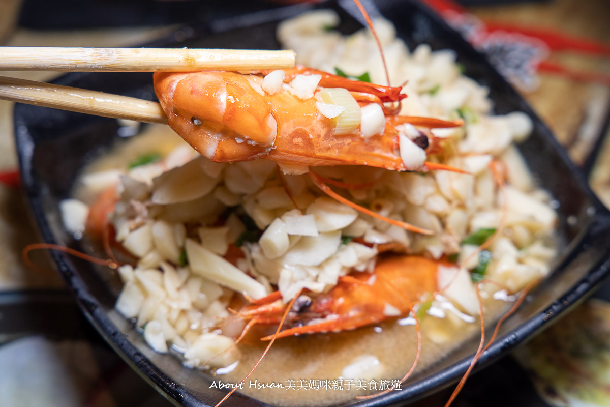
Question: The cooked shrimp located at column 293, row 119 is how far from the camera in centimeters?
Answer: 21.2 centimetres

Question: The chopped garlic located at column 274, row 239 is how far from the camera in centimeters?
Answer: 23.7 centimetres

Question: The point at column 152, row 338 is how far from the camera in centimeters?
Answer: 24.6 centimetres

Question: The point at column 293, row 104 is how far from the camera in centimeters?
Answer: 21.4 centimetres

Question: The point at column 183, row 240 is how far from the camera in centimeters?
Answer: 25.6 centimetres

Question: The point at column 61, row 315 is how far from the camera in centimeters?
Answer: 27.8 centimetres

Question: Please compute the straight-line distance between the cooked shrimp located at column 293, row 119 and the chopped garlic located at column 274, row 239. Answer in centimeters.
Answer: 4.6 centimetres

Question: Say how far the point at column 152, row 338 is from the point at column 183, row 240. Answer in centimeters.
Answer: 3.8 centimetres

